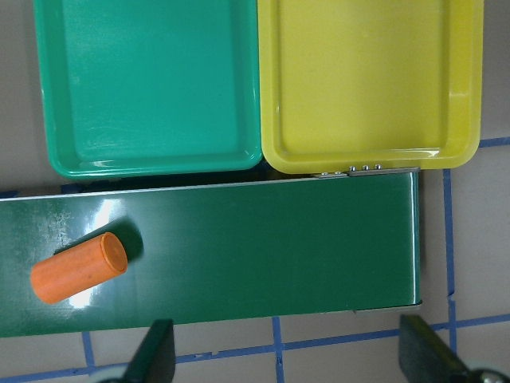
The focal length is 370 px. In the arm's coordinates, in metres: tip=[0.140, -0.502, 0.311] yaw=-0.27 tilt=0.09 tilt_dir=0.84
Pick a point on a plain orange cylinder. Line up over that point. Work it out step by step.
Plain orange cylinder: at (98, 259)
Where the gripper would land: (260, 237)
Gap right in the image ≈ -0.163 m
Gap up in the image ≈ -0.014 m
Image right, in the arm's axes = (cos(yaw), sin(yaw)) = (cos(-0.27), sin(-0.27)) = (0.964, -0.267)
Image up, in the arm's axes = (-sin(yaw), cos(yaw)) = (0.267, 0.964)
Move = gap right * image right + gap up * image up = -0.163 * (0.964, -0.267) + (-0.014) * (0.267, 0.964) = (-0.161, 0.030) m
Goal = tip + move = (0.140, -0.502) + (-0.161, 0.030) = (-0.021, -0.472) m
Length of the move = sqrt((-0.161)^2 + 0.030^2) = 0.164 m
Lined up before the move (within 0.02 m)? 0.164 >= 0.02, so no
